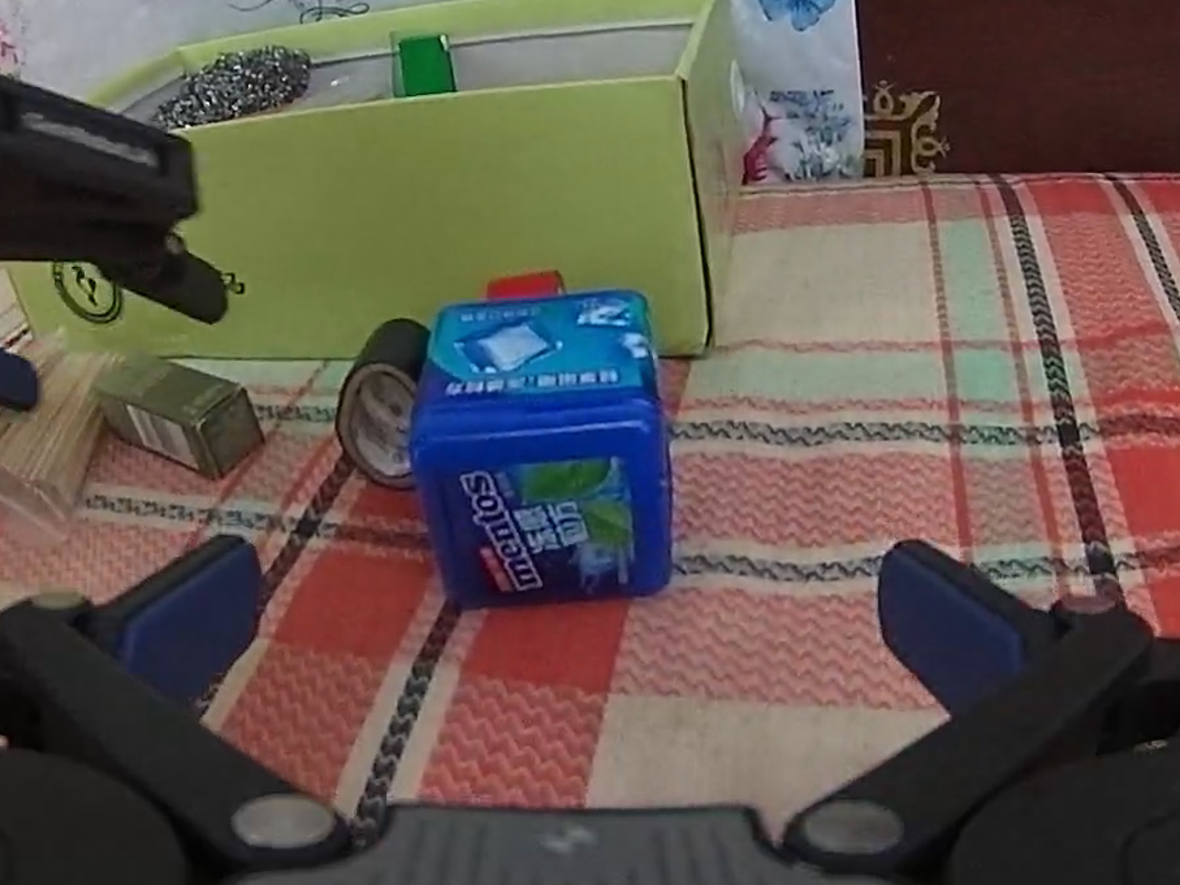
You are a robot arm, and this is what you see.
| the blue mint tin grasp width | 5.3 centimetres |
| viewer distance to the blue mint tin | 19.6 centimetres |
| camera-to-tablecloth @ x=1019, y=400 distance | 25.5 centimetres |
| spatial distance the tablecloth @ x=1019, y=400 to the blue mint tin @ x=541, y=456 | 14.7 centimetres |
